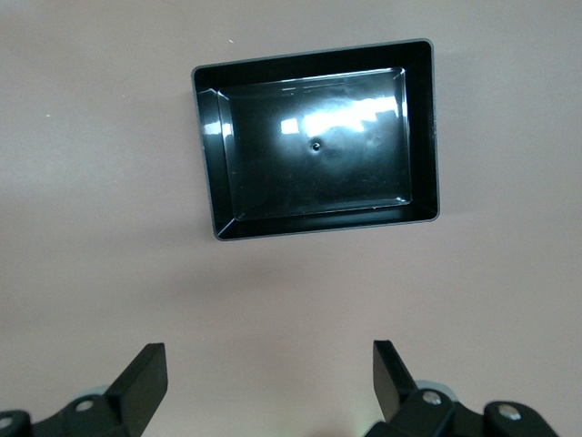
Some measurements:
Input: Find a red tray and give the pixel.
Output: Not in frame.
Input: Give a pixel on the box, and its distance along the optical axis in centimetres.
Output: column 317, row 155, 58.2 cm
Input: The spot at pixel column 106, row 114 to the spot at pixel column 172, row 112, how far?
Output: Roughly 11.2 cm.
Input: From the camera's point of view, which is nearer: the spot at pixel column 432, row 407 or the spot at pixel column 174, row 242?
Output: The spot at pixel column 432, row 407.
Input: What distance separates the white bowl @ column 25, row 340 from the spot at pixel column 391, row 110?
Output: Not in frame.
